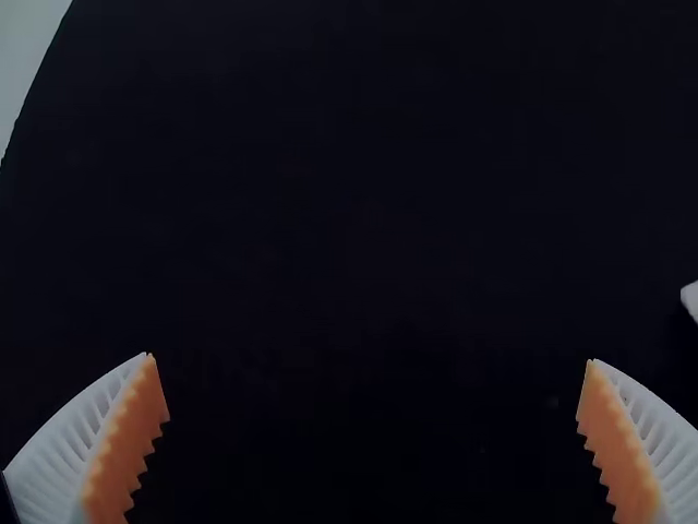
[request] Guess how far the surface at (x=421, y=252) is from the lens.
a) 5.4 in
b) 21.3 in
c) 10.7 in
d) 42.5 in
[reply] c
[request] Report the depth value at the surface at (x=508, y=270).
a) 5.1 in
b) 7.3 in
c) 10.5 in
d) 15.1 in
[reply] c
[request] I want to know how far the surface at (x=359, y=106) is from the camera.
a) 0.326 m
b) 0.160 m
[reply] a
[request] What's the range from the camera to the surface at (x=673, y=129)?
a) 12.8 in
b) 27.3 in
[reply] a
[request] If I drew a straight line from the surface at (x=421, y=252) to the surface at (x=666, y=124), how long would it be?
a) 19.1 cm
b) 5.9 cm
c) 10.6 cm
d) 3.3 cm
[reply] a
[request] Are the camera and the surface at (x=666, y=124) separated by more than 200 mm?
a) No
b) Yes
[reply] b
